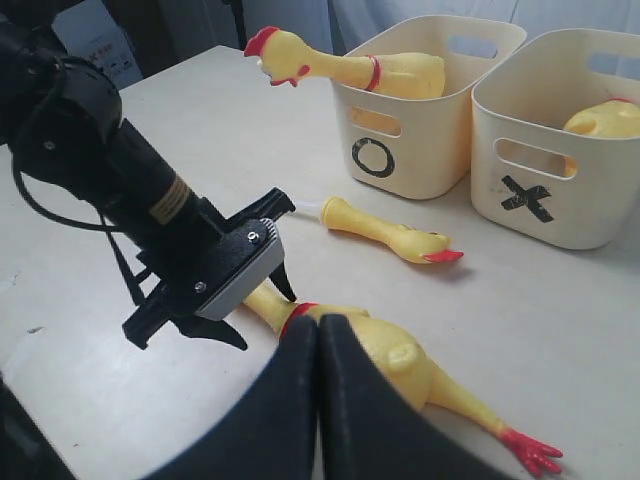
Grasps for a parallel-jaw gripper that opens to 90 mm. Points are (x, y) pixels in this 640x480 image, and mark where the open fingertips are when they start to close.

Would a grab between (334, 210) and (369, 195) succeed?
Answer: No

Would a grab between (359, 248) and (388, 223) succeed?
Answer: Yes

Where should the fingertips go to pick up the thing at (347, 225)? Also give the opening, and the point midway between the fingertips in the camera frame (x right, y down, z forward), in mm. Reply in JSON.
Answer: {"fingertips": [[384, 258], [468, 256]], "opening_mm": 88, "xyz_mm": [115, 41, 529]}

